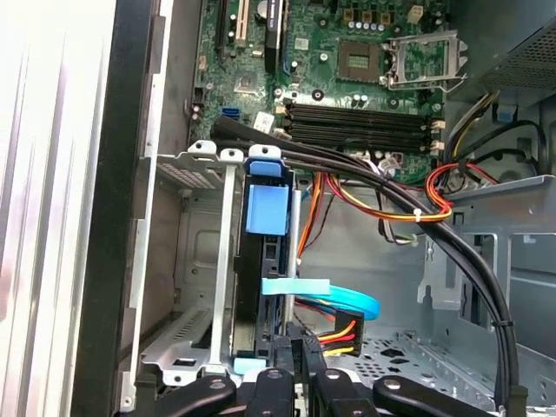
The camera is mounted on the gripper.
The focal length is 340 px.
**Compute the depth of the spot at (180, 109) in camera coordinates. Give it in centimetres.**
30.2 centimetres.

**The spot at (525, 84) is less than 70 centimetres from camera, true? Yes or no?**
Yes.

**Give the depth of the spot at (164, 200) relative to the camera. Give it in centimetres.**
28.0 centimetres.

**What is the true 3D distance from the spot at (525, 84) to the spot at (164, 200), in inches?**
13.2 inches.

